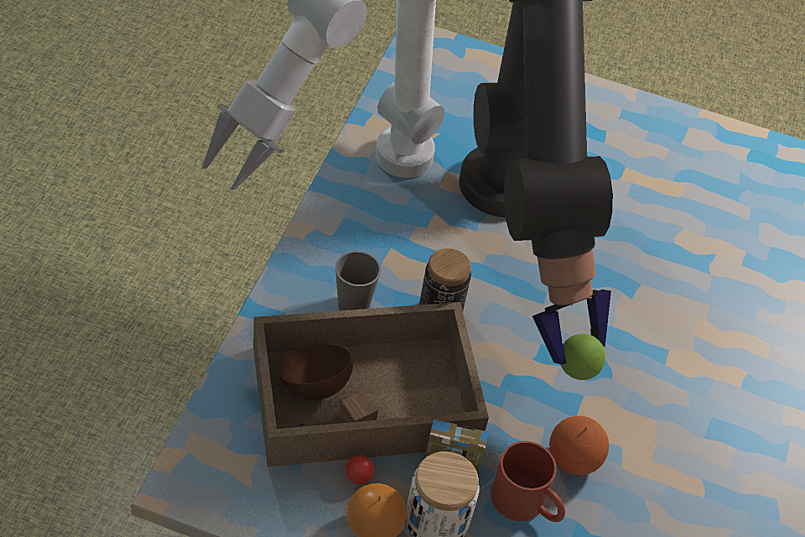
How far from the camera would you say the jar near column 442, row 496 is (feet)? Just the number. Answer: 5.3
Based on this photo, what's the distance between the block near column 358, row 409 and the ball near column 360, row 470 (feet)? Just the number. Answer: 0.3
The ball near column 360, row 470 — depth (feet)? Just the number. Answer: 5.6
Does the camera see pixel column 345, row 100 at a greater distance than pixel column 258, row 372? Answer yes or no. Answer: yes
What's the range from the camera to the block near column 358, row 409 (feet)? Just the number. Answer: 5.8
